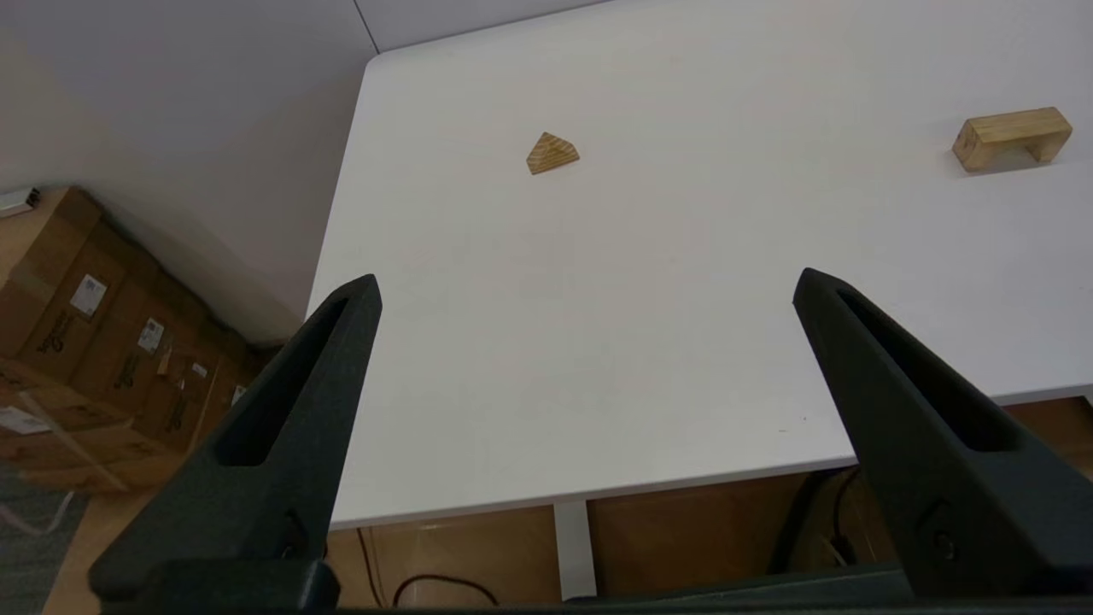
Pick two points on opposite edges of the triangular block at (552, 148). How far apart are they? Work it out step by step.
Actual size ≈ 4.4 cm
Edge pixels: (526, 158), (570, 143)
Size in the image = √((570 - 526)² + (158 - 143)²) = 46 px
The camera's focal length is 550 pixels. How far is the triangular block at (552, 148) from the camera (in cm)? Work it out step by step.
Distance from the camera = focal length × actual size / size in the image = 550 × 4.4 / 46 = 52.6 cm
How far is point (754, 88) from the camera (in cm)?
53.8
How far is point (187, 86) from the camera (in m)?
0.734
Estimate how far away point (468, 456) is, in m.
0.374
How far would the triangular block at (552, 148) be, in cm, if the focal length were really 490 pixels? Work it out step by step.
Distance from the camera = focal length × actual size / size in the image = 490 × 4.4 / 46 = 46.9 cm
